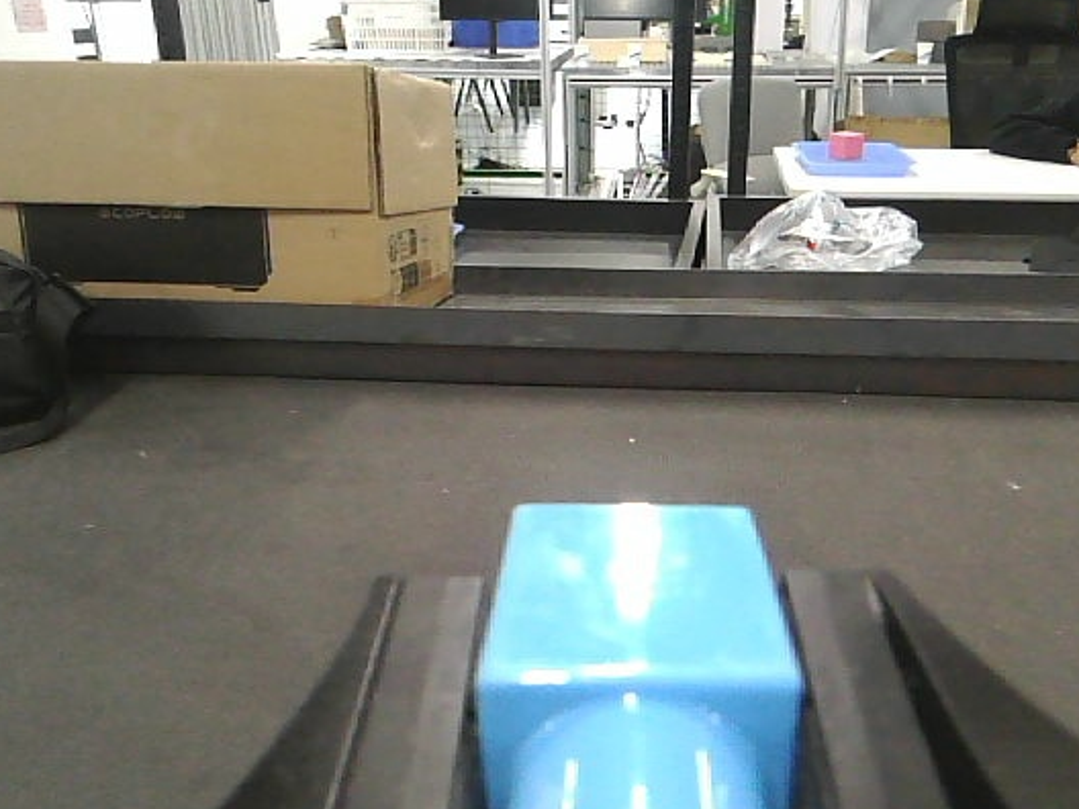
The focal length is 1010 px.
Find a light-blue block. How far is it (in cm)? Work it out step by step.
Position in the image: (636, 622)
Edges: (477, 699), (802, 699)
Apparent size = 802 - 477 = 325 px
Real size: about 2.8 cm
Depth = focal length * real size / apparent size = 1010 * 2.8 / 325 = 8.7 cm
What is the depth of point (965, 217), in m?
1.840
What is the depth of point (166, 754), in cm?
52.0
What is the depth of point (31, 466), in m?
0.821
